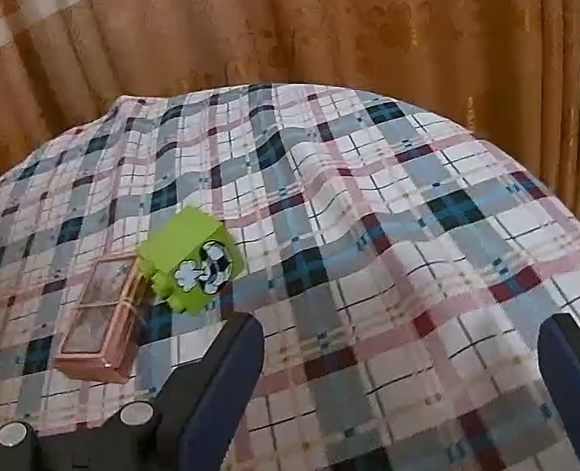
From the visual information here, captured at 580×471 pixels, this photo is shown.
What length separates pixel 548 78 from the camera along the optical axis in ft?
1.97

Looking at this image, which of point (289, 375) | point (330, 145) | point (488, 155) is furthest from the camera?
point (330, 145)

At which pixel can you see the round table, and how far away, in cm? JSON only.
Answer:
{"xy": [393, 280], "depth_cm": 19.5}

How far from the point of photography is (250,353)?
4.17 inches

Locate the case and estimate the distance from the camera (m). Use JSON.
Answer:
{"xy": [100, 318], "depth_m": 0.218}

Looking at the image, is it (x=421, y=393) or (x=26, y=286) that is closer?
(x=421, y=393)

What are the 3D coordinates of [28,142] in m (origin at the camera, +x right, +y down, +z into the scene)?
(-0.411, -0.128, 0.632)

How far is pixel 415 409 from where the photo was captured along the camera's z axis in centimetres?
15.1

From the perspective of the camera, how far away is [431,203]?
0.22m

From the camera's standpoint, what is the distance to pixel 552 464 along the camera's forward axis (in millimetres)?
116

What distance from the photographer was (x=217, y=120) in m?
0.36

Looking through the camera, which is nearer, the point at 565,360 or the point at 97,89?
the point at 565,360

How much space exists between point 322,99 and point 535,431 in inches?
10.60

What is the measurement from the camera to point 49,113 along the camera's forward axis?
591 millimetres

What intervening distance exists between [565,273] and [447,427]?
81mm

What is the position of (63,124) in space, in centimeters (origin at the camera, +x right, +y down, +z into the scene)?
(-33.4, -14.7, 60.7)

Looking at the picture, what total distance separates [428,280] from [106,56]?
527 mm

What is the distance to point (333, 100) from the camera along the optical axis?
326 mm

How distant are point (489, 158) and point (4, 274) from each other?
34.0 centimetres
